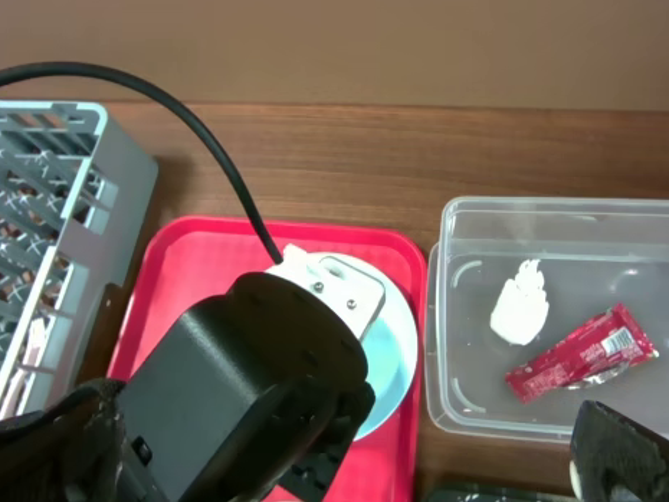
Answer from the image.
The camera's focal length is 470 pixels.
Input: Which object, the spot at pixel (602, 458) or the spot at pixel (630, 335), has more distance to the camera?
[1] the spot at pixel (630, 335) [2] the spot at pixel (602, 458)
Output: [1]
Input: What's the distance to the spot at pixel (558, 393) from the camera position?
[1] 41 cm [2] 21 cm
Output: [1]
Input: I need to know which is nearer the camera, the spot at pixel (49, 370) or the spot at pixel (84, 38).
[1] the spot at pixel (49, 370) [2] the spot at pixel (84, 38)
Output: [1]
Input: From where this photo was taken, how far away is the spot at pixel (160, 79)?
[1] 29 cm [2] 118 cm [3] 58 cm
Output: [3]
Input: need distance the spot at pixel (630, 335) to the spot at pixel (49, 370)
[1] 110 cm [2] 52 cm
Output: [2]
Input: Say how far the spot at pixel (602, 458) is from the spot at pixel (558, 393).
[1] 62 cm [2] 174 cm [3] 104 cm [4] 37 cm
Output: [4]
